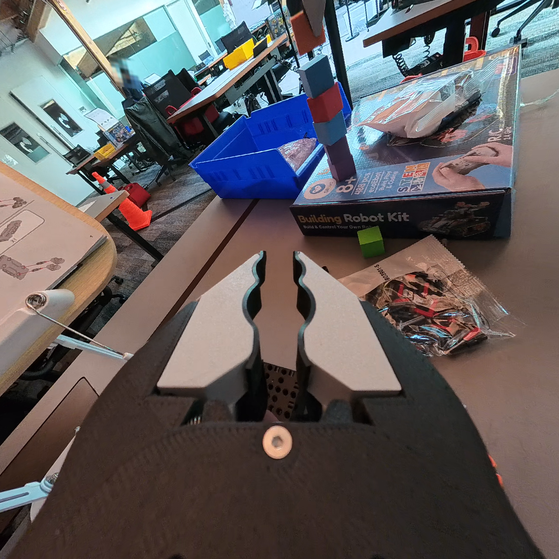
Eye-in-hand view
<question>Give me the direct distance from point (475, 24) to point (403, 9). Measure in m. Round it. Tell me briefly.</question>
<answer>The vector from point (475, 24) to point (403, 9) has a length of 0.95 metres.</answer>
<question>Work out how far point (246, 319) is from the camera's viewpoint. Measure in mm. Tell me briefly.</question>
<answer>In this image, the depth of point (246, 319) is roughly 86 millimetres.</answer>
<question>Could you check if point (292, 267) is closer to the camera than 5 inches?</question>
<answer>No</answer>
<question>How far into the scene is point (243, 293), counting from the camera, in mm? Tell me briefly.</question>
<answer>Point (243, 293) sits 99 millimetres from the camera.</answer>
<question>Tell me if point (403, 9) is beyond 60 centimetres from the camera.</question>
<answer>Yes</answer>
